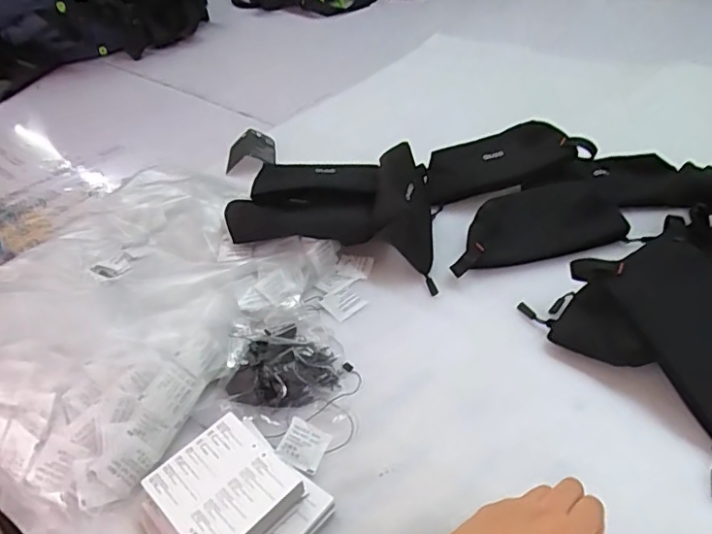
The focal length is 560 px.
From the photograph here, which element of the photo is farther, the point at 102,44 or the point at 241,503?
the point at 102,44

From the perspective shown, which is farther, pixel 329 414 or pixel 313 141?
pixel 313 141

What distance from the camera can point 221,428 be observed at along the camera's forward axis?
490 millimetres

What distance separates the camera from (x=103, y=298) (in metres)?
0.559

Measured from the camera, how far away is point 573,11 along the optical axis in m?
1.414

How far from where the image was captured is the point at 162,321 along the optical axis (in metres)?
0.558

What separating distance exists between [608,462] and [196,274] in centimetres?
43.5

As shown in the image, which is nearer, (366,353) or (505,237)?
(366,353)

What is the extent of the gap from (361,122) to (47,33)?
0.933 m

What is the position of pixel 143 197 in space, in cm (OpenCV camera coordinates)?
(-28.6, -9.3, 75.8)

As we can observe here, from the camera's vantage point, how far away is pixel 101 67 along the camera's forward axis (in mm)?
1488

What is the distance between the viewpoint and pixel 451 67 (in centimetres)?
116.4

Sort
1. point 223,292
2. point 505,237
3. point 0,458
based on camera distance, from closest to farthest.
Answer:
point 0,458, point 223,292, point 505,237

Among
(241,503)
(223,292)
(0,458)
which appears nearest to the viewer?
(241,503)

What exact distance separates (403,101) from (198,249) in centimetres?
61.0

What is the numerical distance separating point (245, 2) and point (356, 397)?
1768mm

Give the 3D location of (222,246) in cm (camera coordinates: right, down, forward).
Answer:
(-16.5, -2.6, 69.7)

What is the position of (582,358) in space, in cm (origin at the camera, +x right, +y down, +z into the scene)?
(21.8, 8.8, 54.1)

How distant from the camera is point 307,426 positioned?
0.509 meters

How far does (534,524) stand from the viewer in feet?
1.178

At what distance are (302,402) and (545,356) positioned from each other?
241 millimetres

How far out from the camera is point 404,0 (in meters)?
1.790

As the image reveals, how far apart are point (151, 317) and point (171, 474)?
0.165m
